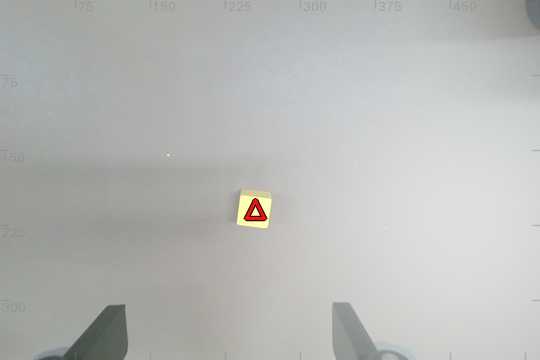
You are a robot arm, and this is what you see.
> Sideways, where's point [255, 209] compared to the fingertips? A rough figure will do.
Right by 0.02 metres
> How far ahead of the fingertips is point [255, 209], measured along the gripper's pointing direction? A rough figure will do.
0.38 metres
